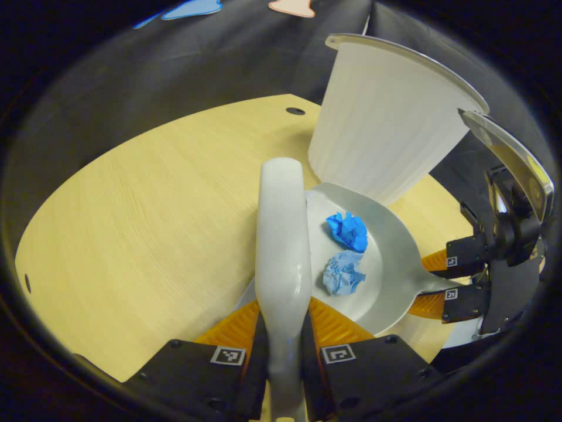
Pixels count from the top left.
How far away does the dustpan @ <393, 264> sit from the point where this was shot? Answer in a sentence.
=> The distance between the lens and the dustpan @ <393, 264> is 8.6 inches.
Depth estimate for pixel <242, 166>, please. Answer in a sentence.
=> The picture puts pixel <242, 166> at a depth of 12.0 inches.
Where along the depth axis is the small broom @ <283, 234>, counting from the camera? Answer in a sentence.
=> The estimated depth of the small broom @ <283, 234> from the camera is 4.7 inches.
From where the camera is, is pixel <378, 261> the more distant one compared to pixel <391, 152>?
=> yes
camera to pixel <326, 238> distance pls
Answer in a sentence.
=> The depth of pixel <326, 238> is 9.6 inches.
Report the depth value at pixel <238, 143>. Answer in a sentence.
=> From where the picture was taken, pixel <238, 143> is about 13.6 inches away.
